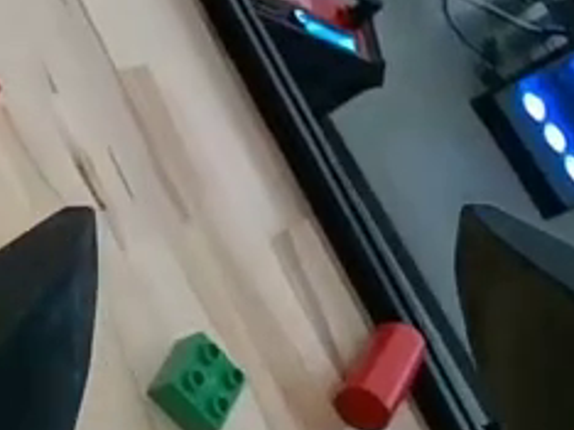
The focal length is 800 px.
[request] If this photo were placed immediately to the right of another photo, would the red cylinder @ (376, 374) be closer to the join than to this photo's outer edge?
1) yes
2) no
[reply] 2) no
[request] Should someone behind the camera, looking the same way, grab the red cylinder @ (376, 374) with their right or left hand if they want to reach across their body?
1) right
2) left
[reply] 2) left
